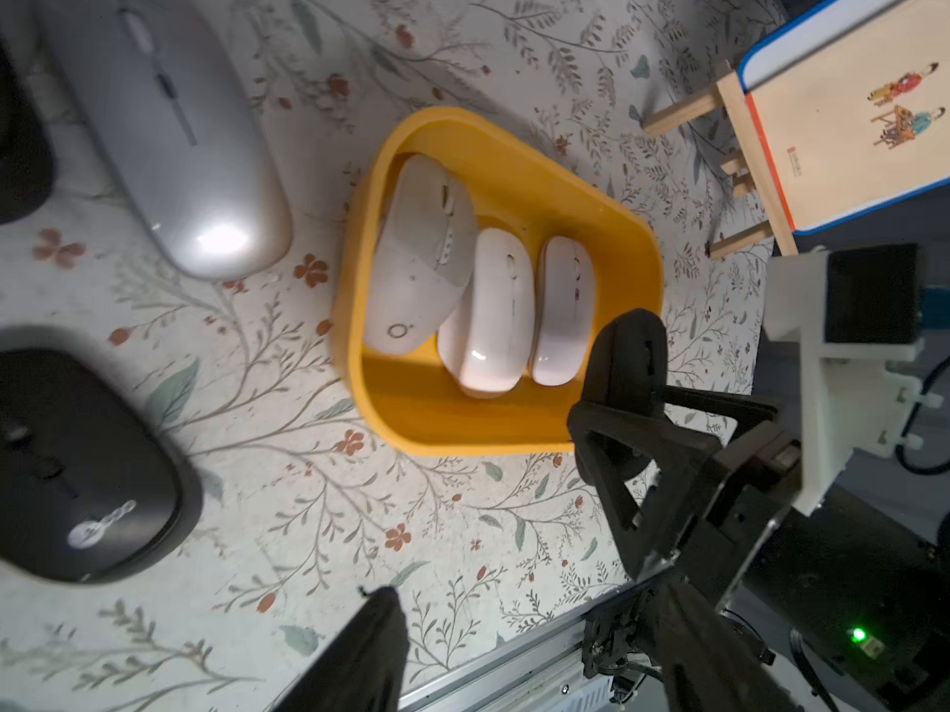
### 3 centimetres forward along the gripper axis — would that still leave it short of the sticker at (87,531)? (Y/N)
Y

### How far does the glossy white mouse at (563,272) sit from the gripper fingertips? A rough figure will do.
About 25 centimetres

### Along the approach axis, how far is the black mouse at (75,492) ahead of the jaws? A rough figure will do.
About 6 centimetres

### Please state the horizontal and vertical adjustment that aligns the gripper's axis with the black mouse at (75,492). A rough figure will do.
Left 17 centimetres, down 2 centimetres

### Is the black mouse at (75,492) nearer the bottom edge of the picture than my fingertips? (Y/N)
N

